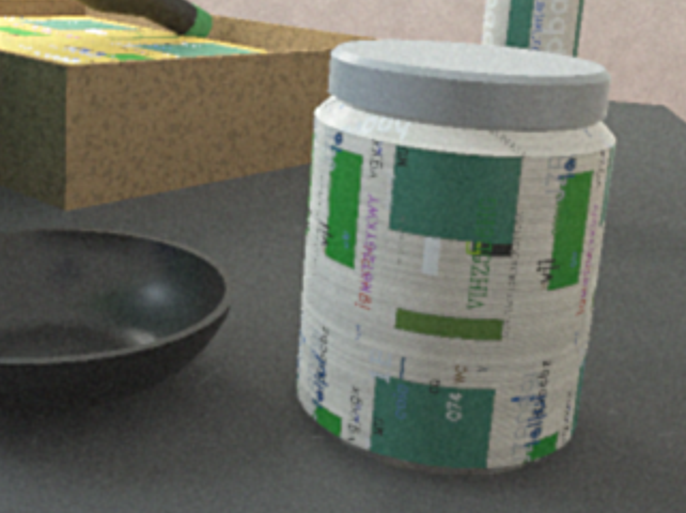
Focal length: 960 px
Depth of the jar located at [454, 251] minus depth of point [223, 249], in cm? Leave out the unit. -19.9
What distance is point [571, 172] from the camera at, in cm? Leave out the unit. 25.1
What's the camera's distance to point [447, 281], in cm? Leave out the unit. 25.3
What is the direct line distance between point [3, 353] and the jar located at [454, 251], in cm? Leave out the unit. 16.0
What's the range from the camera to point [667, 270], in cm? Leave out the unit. 47.0
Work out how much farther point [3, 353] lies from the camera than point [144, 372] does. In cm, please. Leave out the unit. 4.5
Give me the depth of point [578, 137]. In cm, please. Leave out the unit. 25.4
